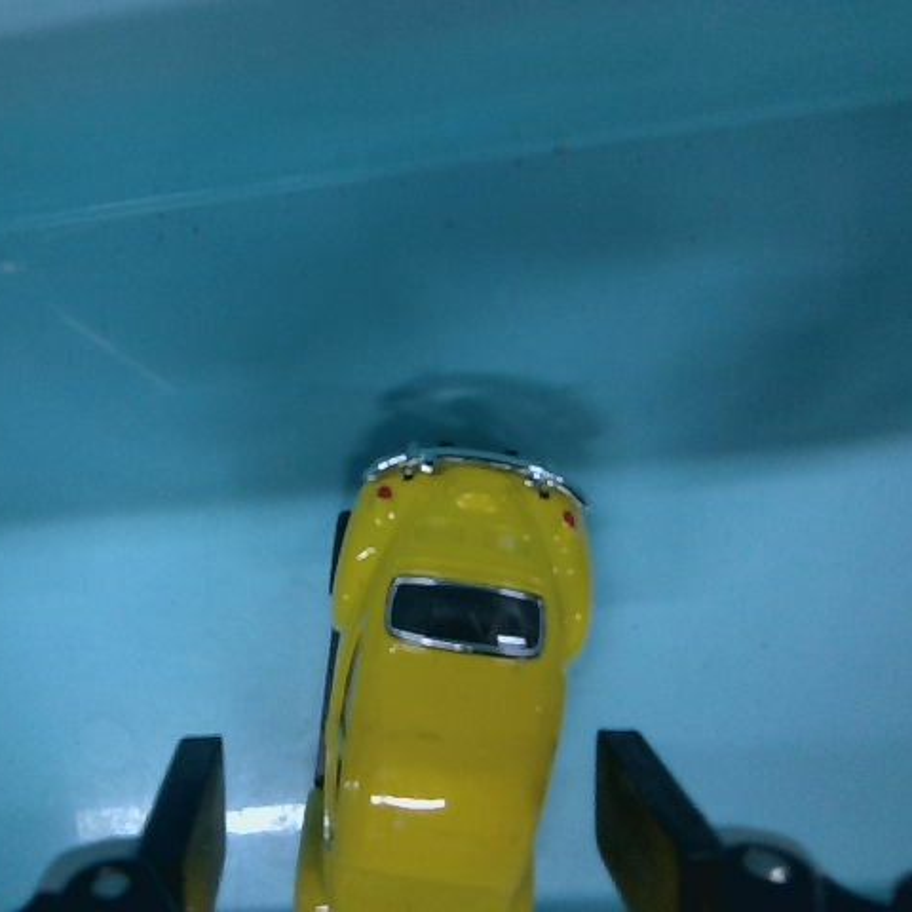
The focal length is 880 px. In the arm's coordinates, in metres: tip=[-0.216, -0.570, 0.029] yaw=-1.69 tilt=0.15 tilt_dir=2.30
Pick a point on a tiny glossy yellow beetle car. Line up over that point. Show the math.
Tiny glossy yellow beetle car: pixel (462, 561)
Spot straight below the gripper: (409, 780)
Offset right in the picture ≈ 0.009 m
Offset up in the picture ≈ 0.046 m
Picture right, in the arm's axes = (cos(yaw), sin(yaw)) = (cos(-1.69), sin(-1.69)) = (-0.119, -0.993)
Picture up, in the arm's axes = (-sin(yaw), cos(yaw)) = (0.993, -0.119)
Move = offset right · picture right + offset up · picture up = 0.009 · (-0.119, -0.993) + 0.046 · (0.993, -0.119) = (0.045, -0.014) m
Target = tip + move = (-0.216, -0.570) + (0.045, -0.014) = (-0.171, -0.584) m
Distance to move = √(0.045² + (-0.014)²) = 0.047 m
Lined up to begin with (within 0.02 m)? 0.047 ≥ 0.02, so no
